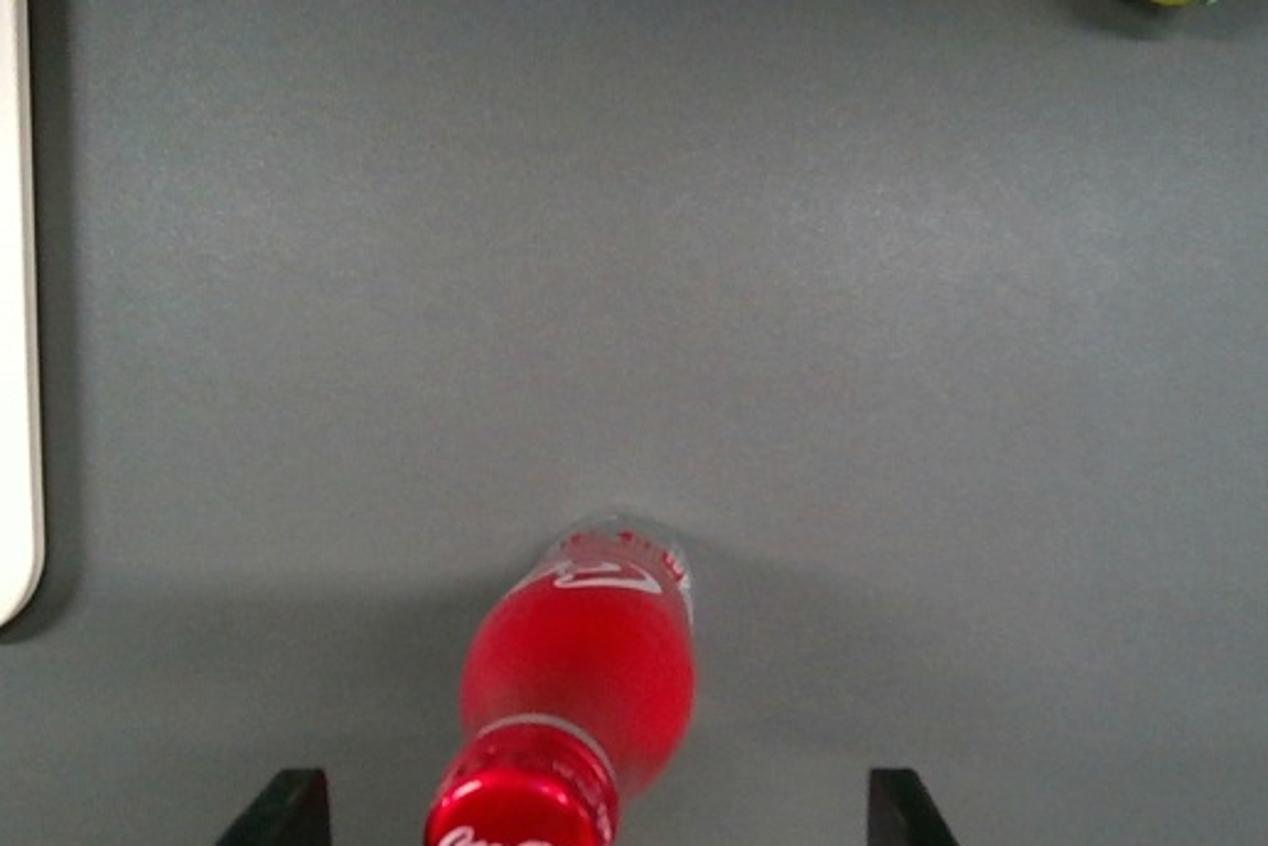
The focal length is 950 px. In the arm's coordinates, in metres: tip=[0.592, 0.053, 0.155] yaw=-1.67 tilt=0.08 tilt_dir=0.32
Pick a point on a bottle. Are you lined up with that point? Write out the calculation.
Bottle: pixel (573, 719)
Where the gripper would land: (588, 789)
Offset right in the picture ≈ -0.003 m
Offset up in the picture ≈ 0.009 m
Picture right, in the arm's axes = (cos(yaw), sin(yaw)) = (cos(-1.67), sin(-1.67)) = (-0.099, -0.995)
Picture up, in the arm's axes = (-sin(yaw), cos(yaw)) = (0.995, -0.099)
Move = offset right × picture right + offset up × picture up = -0.003 × (-0.099, -0.995) + 0.009 × (0.995, -0.099) = (0.009, 0.002) m
Target = tip + move = (0.592, 0.053) + (0.009, 0.002) = (0.601, 0.055) m
Length of the move = √(0.009² + 0.002²) = 0.009 m
Lined up (within 0.02 m)? 0.009 < 0.02, so yes
